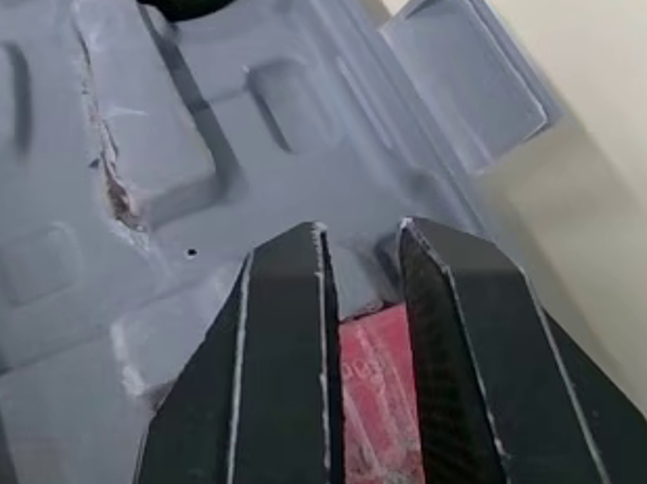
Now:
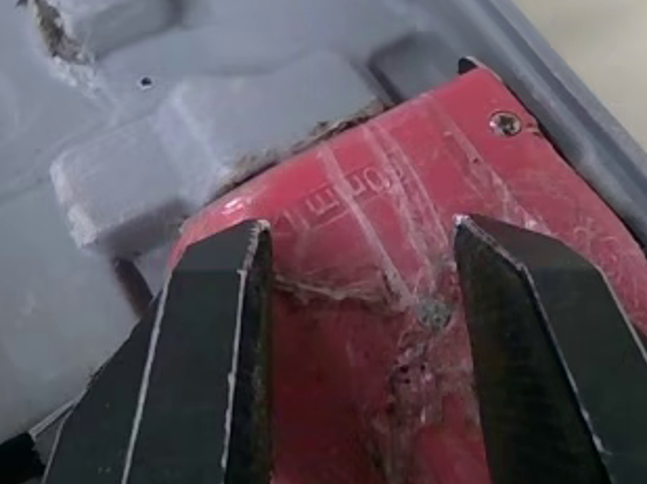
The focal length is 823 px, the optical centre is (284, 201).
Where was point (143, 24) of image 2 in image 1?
[193, 202]
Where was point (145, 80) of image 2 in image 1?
[191, 251]
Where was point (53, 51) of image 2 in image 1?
[117, 216]
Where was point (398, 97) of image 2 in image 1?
[395, 286]
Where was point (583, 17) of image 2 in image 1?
[556, 215]
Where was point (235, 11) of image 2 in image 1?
[269, 197]
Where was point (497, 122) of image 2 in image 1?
hidden
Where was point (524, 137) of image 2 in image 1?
hidden
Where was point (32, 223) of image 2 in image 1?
[93, 371]
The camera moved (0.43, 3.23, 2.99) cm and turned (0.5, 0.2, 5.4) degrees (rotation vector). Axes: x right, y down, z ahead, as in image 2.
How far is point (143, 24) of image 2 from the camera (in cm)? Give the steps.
Same point in image 1: (193, 202)
Lens distortion: small
Without the rotation = (193, 202) rotated by (-0.5, -0.2, -5.4) degrees = (191, 218)
Shift in y = 218 − 24 = 194 px
Pixels from centre = 218 − 201 = 17 px
Depth = (focal length × move down − pixels from centre × move ahead) ÷ shift = (823 × 3.23 − 17 × 2.99) ÷ 194 = (2658.29 − 50.83) ÷ 194 = 2607.46 ÷ 194 = 13.4 cm
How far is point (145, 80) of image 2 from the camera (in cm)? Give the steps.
Same point in image 1: (191, 251)
Lens distortion: small
Without the rotation = (191, 251) rotated by (-0.5, -0.2, -5.4) degrees = (193, 267)
Shift in y = 267 − 80 = 187 px
Pixels from centre = 267 − 201 = 66 px
Depth = (focal length × move down − pixels from centre × move ahead) ÷ shift = (823 × 3.23 − 66 × 2.99) ÷ 187 = (2658.29 − 197.34) ÷ 187 = 2460.95 ÷ 187 = 13.2 cm
